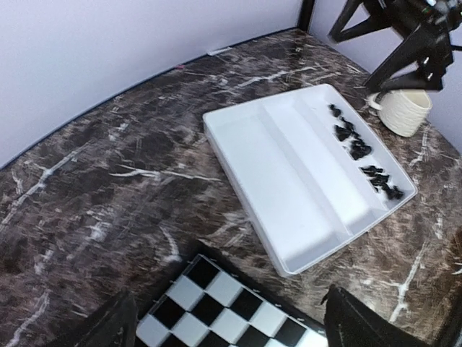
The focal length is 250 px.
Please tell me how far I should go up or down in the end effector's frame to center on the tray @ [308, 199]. down by 8.5 cm
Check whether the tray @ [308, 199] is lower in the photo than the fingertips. no
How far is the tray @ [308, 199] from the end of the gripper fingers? 27.9 cm
